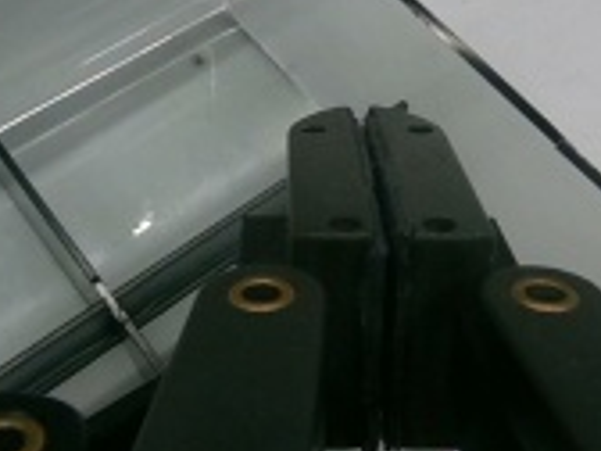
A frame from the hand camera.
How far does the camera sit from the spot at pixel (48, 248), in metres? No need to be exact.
0.14 m
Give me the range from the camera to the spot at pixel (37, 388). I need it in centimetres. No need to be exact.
13 cm
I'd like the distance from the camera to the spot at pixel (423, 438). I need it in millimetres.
90 mm
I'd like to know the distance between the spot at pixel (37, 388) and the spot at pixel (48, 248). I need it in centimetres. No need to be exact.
3 cm
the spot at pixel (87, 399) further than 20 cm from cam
nope
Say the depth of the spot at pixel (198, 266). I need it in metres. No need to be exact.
0.15 m
